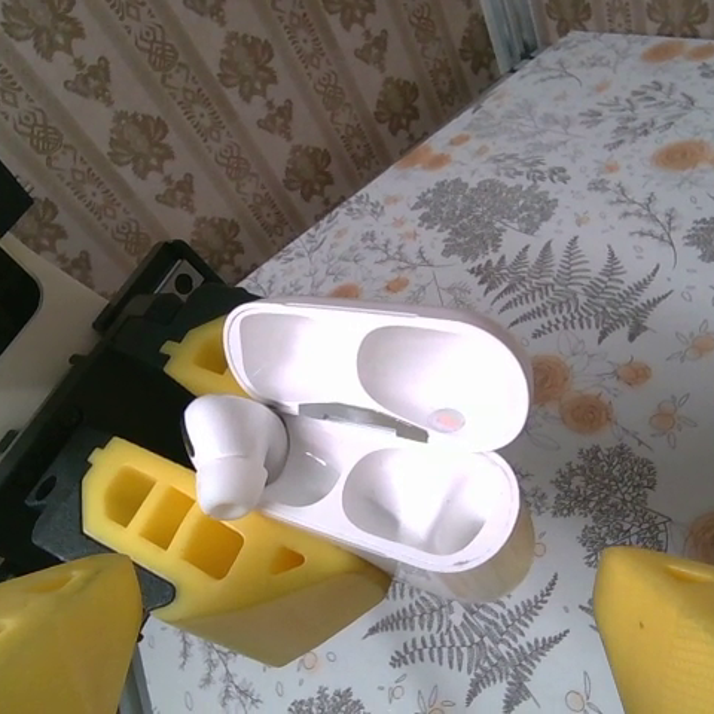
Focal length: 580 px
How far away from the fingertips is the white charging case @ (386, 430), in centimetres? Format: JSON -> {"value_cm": 2.4}
